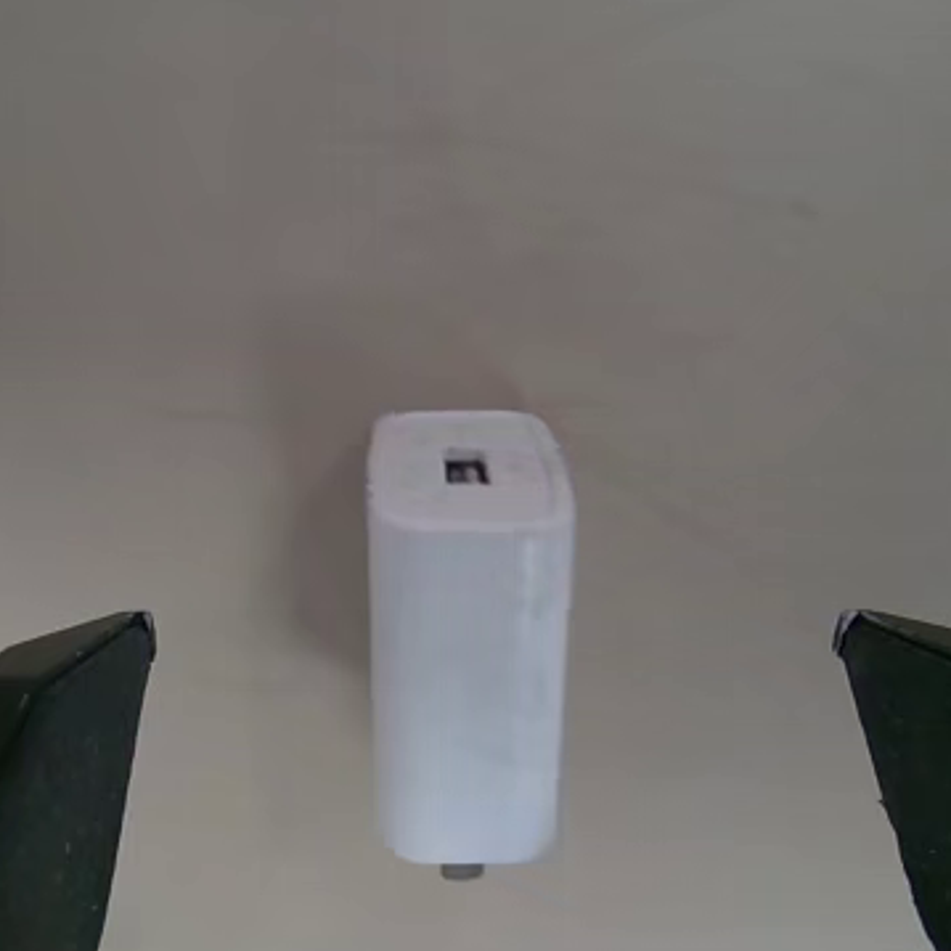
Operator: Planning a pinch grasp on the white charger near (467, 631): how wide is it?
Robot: 2 cm
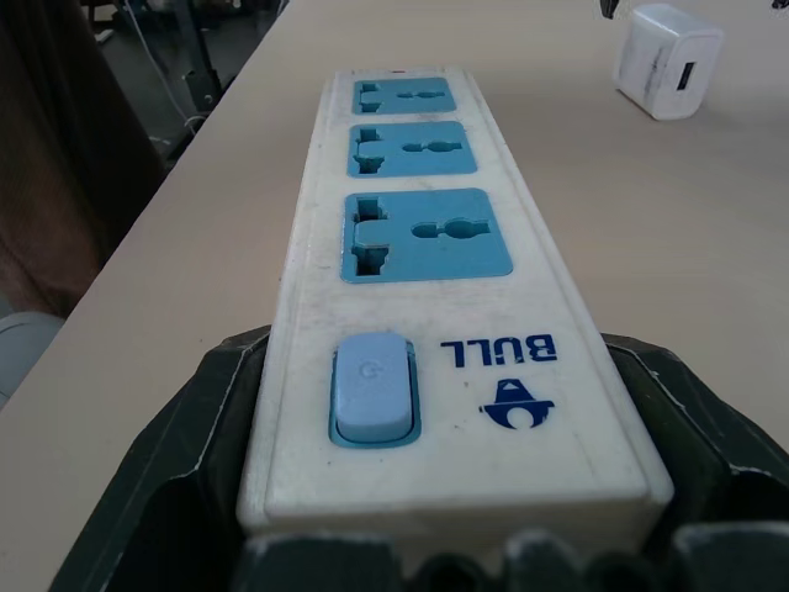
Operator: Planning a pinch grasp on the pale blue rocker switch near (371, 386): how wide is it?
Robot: 1 cm
